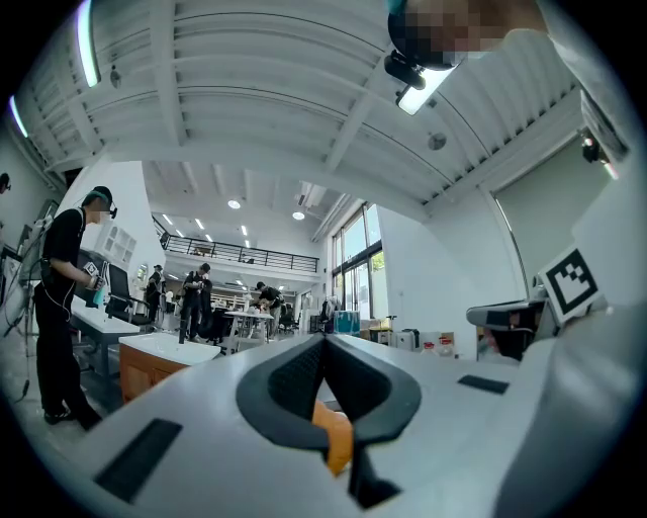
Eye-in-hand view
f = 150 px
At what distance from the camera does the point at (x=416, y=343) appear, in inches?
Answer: Roughly 71.5 in.
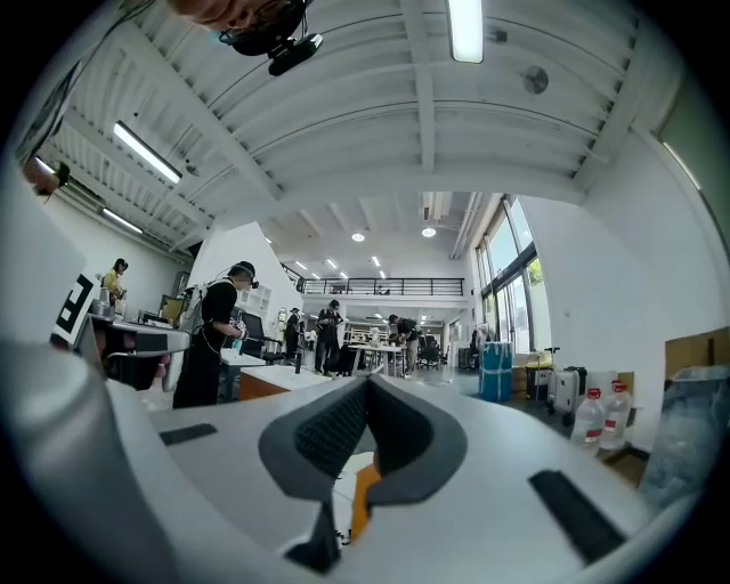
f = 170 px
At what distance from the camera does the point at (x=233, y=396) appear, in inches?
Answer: Roughly 44.5 in.
